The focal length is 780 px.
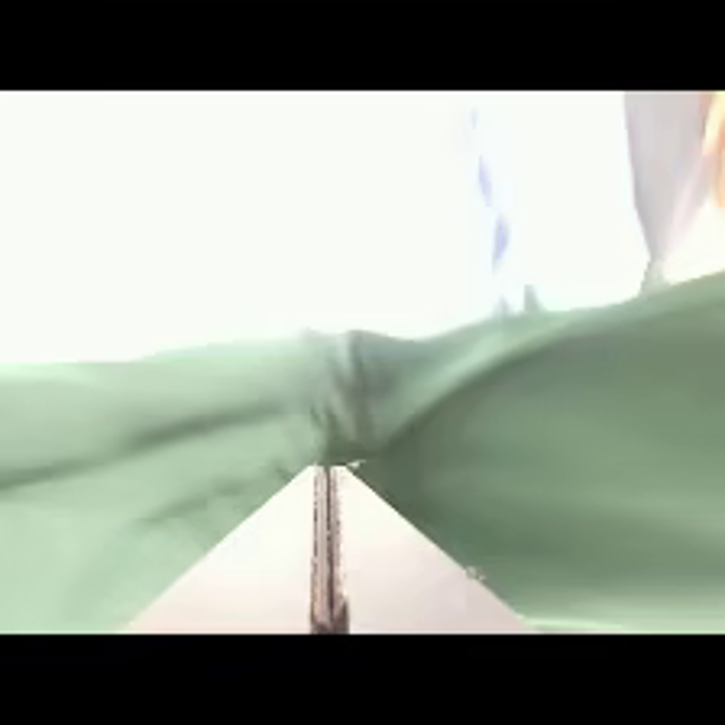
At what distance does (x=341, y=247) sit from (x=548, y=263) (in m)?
0.237

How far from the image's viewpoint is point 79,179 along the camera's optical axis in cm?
27.9

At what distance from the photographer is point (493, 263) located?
20.25 inches

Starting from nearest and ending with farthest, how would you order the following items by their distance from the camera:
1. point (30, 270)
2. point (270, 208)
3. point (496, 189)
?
point (30, 270)
point (270, 208)
point (496, 189)

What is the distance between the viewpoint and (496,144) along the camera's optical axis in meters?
0.495

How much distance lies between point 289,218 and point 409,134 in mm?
102

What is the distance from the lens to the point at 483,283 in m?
0.510

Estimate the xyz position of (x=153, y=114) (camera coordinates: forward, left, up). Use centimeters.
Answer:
(29.8, 7.1, 10.0)

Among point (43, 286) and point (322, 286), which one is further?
point (322, 286)

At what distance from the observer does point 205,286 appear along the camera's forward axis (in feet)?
1.083

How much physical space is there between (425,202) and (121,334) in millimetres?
215

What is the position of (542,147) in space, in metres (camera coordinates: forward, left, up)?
(0.543, -0.143, 0.159)

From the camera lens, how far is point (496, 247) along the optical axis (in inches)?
20.27

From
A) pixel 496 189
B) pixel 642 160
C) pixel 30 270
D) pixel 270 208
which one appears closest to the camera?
pixel 30 270

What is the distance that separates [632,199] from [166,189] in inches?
19.82

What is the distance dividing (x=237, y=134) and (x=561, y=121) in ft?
1.033

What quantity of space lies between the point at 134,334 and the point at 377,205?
0.166 m

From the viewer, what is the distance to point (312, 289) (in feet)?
1.257

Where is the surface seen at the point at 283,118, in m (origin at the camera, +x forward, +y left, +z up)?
(0.353, 0.025, 0.117)

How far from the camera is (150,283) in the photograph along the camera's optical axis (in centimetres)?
31.0

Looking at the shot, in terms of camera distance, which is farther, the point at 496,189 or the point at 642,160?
the point at 642,160

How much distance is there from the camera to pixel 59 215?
276 millimetres
